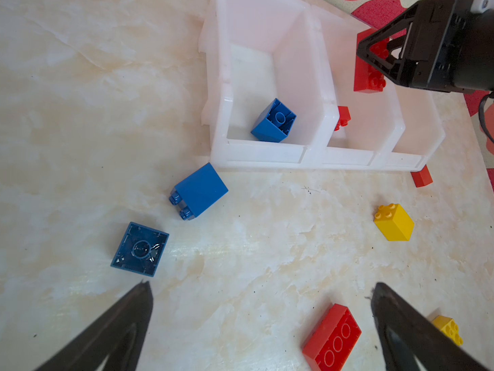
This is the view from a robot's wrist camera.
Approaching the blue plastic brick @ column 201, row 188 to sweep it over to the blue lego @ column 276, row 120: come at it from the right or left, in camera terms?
left
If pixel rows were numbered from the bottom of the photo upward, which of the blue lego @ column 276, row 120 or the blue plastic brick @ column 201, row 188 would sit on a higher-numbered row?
the blue lego
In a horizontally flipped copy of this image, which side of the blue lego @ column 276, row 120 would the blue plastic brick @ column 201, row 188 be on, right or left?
right
